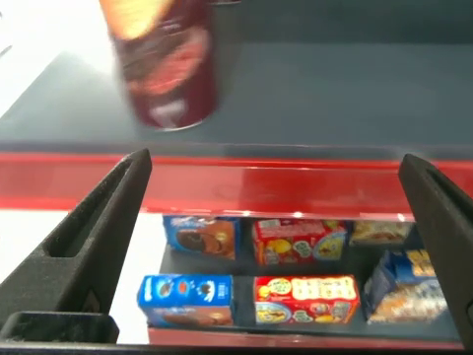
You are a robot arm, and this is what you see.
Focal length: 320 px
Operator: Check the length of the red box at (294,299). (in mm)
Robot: 158 mm
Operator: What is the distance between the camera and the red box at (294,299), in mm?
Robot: 483 mm
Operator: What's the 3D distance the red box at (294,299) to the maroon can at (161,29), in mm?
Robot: 419 mm
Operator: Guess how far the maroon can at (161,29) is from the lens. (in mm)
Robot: 176 mm
